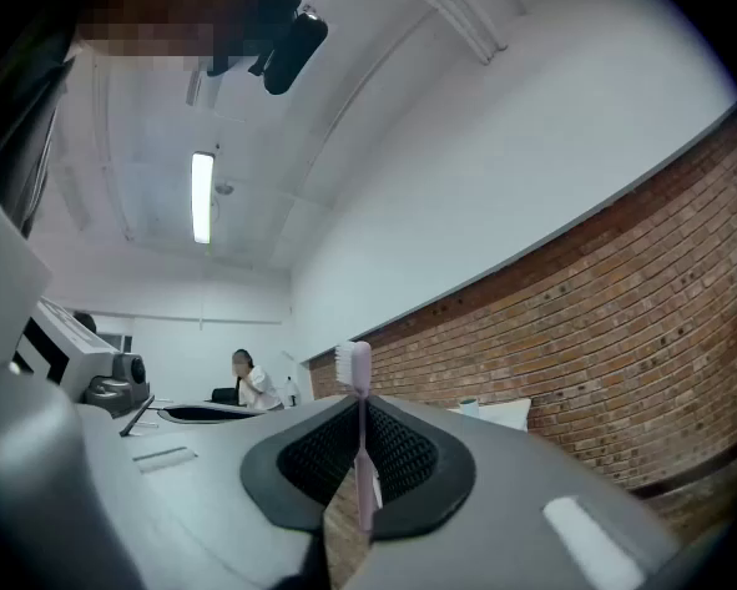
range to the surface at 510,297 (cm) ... 84
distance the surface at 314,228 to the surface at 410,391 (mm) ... 2348
